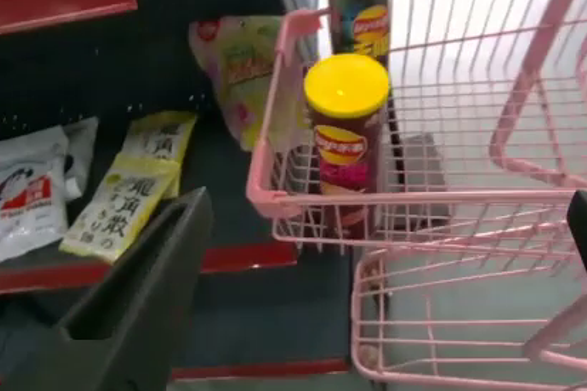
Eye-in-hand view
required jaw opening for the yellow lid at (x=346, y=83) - 0.067 m
